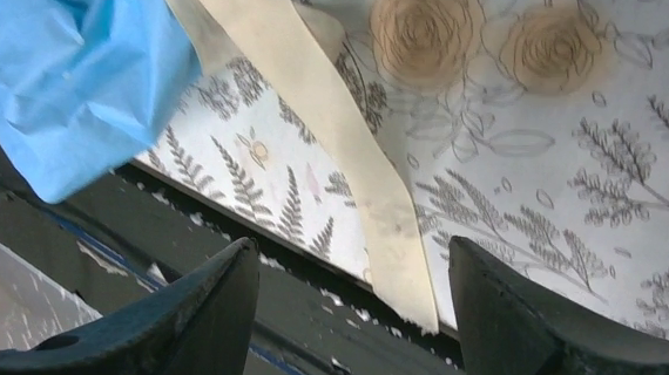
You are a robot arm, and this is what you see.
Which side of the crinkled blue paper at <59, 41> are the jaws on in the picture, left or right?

Right.

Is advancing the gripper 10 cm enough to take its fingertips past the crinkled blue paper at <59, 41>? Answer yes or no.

Yes.

